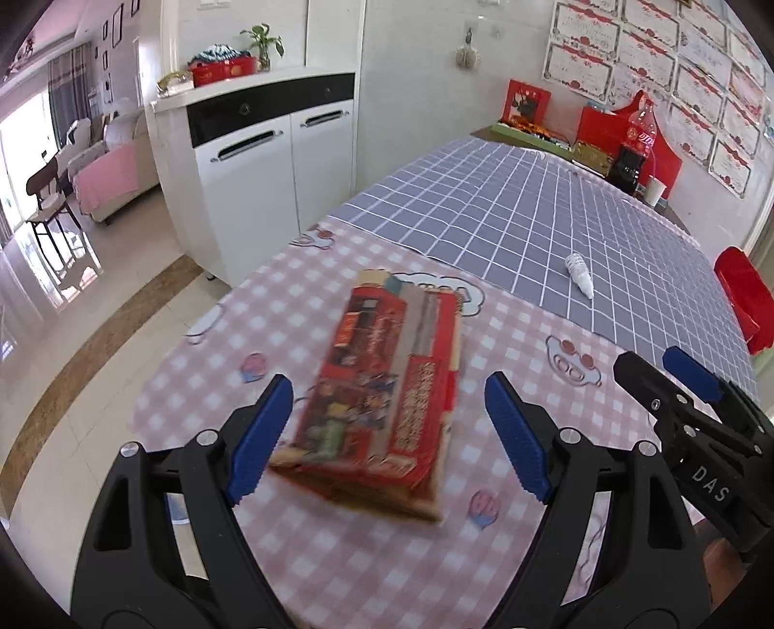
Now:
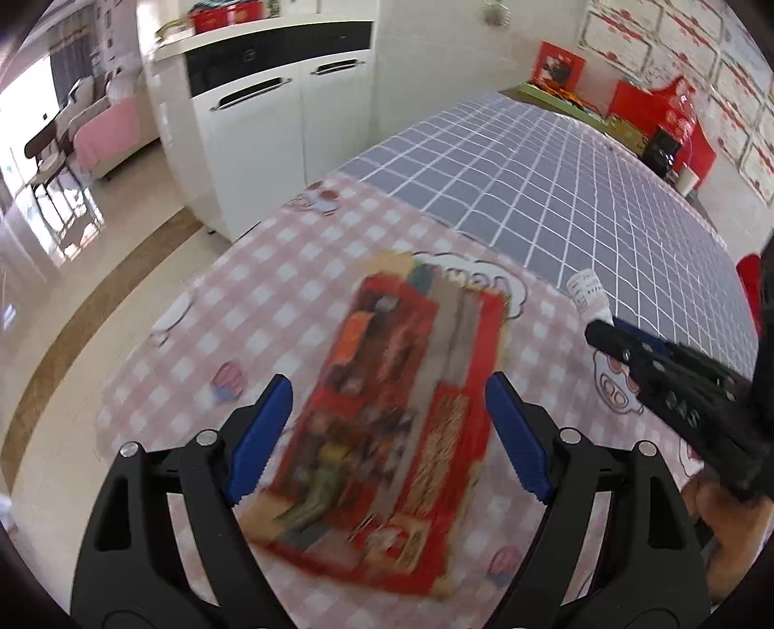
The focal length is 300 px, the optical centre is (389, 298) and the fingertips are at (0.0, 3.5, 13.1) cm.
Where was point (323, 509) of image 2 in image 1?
[332, 455]
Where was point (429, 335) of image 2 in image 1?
[402, 322]
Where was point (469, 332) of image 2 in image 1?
[432, 319]
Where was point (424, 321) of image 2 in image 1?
[398, 313]
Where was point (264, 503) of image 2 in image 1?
[286, 452]
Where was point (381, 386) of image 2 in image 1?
[370, 359]
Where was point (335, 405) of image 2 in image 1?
[338, 374]
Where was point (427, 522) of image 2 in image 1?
[414, 458]
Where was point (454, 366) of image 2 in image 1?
[422, 342]
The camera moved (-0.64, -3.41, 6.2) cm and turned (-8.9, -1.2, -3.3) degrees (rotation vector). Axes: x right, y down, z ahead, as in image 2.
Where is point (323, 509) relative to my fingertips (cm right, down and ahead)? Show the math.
Match in image 1: (332, 455)
Lens distortion: too large to triangulate
Depth: about 11.3 cm
Right of the camera: about -3.1 cm
Down from the camera: about 10.0 cm
Offset = (right, down, depth) - fingertips = (-3.1, 10.0, 11.3) - (0.0, 3.5, 13.1) = (-3.1, 6.5, -1.8) cm
Between the fingers? no
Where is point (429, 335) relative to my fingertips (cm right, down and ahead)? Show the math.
Match in image 1: (402, 322)
Lens distortion: small
Corrected for the turn = (402, 322) rotated by (8.9, 1.2, 3.3) degrees = (408, 276)
Shift in y = 276 - 335 = -59 px
Pixels from centre = 276 - 298 = -22 px
Depth = (focal length * move down - pixels from centre * move ahead) / shift = (300 * (-3.41) - (-22) * 6.2) / (-59) = (-1023 - (-136.4)) / (-59) = -886.6 / (-59) = 15.0 cm
Right of the camera = (x - centre x) * depth / focal length = (429 - 389) * 15.0 / 300 = 2.0 cm
Down from the camera = (y - centre y) * depth / focal length = (335 - 298) * 15.0 / 300 = 1.9 cm
Offset = (right, down, depth) - fingertips = (2.0, 1.9, 15.0) - (0.0, 3.5, 13.1) = (2.0, -1.6, 1.9) cm
Between the fingers? no
